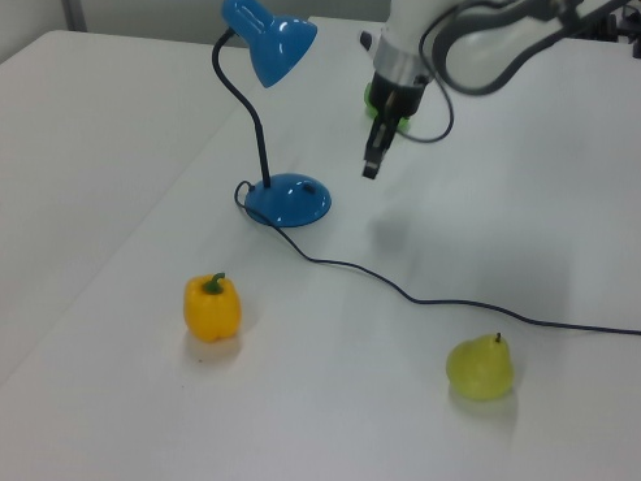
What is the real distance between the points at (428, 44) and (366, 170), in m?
0.232
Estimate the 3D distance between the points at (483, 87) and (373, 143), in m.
0.209
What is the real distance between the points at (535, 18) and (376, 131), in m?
0.298
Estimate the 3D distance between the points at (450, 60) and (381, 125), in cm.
20.3
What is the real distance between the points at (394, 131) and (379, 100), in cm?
5.9
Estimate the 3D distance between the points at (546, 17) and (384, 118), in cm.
28.7
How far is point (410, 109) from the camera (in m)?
1.099
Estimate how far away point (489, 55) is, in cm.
91.0
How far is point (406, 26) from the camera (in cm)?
101.5
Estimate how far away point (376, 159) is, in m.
1.152
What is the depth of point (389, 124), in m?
1.109
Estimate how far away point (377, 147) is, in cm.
110.6
